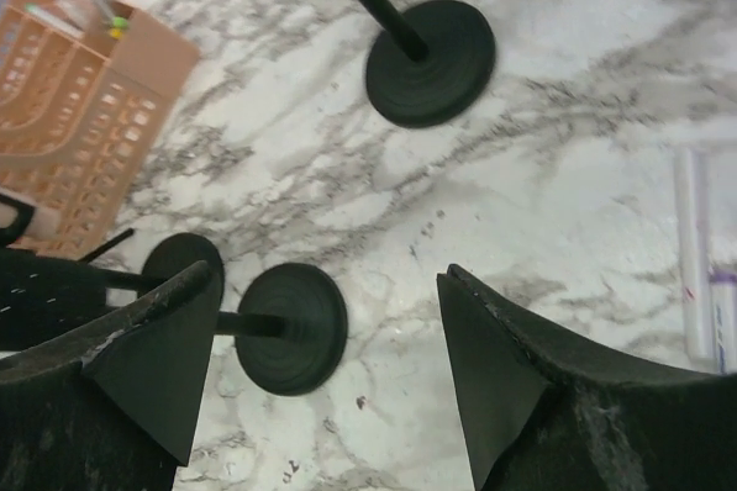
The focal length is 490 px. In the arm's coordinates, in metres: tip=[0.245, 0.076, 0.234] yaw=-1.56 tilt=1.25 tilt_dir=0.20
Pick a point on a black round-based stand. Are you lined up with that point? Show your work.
Black round-based stand: pixel (288, 364)
Where the gripper would land if it went straight down: (502, 331)
Offset right in the picture: about -0.167 m
Offset up in the picture: about -0.017 m
Picture right, in the arm's axes = (cos(yaw), sin(yaw)) = (cos(-1.56), sin(-1.56)) = (0.011, -1.000)
Picture up, in the arm's axes = (-sin(yaw), cos(yaw)) = (1.000, 0.011)
Move = offset right * picture right + offset up * picture up = -0.167 * (0.011, -1.000) + (-0.017) * (1.000, 0.011) = (-0.019, 0.167) m
Goal = tip + move = (0.245, 0.076) + (-0.019, 0.167) = (0.226, 0.243) m
Distance to move = sqrt((-0.019)^2 + 0.167^2) = 0.168 m
Lined up (within 0.02 m)? 0.168 >= 0.02, so no
